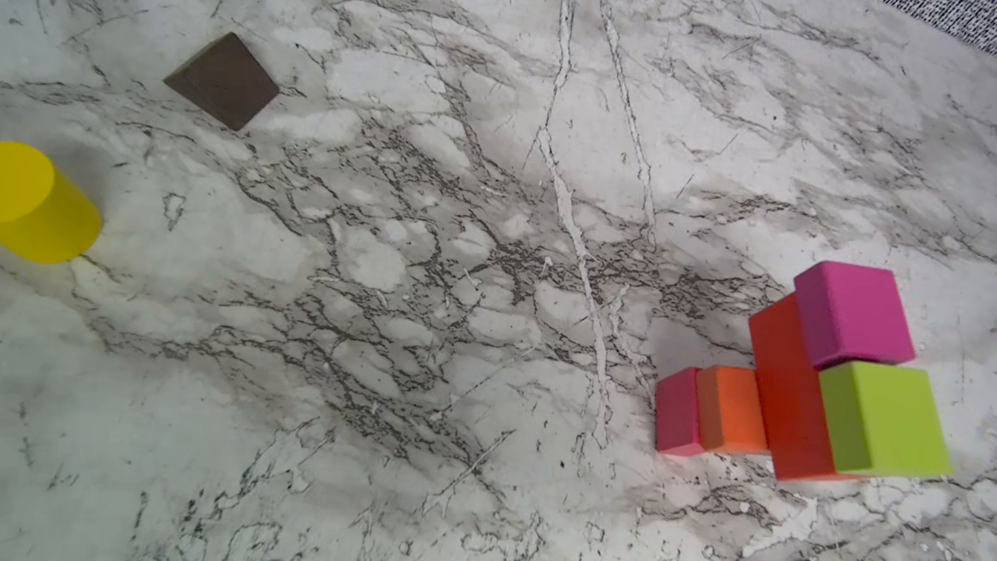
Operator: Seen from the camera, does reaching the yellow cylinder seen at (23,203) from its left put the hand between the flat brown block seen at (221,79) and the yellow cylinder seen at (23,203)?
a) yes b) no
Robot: b
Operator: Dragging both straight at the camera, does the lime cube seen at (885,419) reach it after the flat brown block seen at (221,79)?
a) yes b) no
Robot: b
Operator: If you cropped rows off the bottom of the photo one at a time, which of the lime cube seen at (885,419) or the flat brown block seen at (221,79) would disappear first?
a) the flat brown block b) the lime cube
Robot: b
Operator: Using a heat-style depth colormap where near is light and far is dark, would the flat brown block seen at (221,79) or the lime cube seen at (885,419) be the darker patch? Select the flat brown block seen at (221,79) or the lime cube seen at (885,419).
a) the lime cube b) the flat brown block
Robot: b
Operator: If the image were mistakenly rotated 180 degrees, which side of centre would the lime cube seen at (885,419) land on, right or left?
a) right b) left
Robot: b
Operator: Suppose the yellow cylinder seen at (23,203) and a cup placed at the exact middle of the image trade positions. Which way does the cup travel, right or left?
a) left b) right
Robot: a
